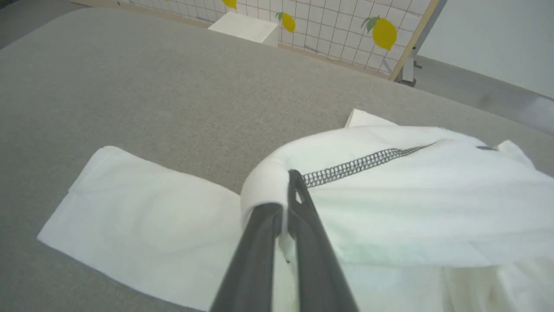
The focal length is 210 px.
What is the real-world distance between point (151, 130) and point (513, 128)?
17.69 inches

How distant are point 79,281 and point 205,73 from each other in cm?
25.6

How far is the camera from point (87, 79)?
0.28m

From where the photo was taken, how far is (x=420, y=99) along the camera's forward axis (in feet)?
0.96

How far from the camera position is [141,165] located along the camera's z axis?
212 millimetres

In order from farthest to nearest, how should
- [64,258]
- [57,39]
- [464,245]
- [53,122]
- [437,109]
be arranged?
1. [57,39]
2. [437,109]
3. [53,122]
4. [64,258]
5. [464,245]

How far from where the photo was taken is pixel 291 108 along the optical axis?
263mm

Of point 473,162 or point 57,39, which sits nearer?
point 473,162

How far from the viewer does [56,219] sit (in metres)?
0.18

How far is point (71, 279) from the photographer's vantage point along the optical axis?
0.516ft

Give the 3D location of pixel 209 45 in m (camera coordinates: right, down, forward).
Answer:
(-0.108, -0.175, 0.339)

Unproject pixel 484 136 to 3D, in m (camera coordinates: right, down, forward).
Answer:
(0.255, -0.023, 0.254)

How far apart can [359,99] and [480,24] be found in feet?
2.59

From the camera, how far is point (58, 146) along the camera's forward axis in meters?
0.22

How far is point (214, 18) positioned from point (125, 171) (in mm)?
936

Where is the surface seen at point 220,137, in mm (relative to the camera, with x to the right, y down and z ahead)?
(-62, -20, 234)

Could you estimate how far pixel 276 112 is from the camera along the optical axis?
10.18 inches

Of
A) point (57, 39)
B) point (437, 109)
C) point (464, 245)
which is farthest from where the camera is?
point (57, 39)

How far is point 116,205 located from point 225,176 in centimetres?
9.9

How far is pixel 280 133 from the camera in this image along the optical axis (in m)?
0.24

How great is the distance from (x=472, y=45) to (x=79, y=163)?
112.1cm

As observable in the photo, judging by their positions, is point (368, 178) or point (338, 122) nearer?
point (368, 178)

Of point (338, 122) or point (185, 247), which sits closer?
point (185, 247)
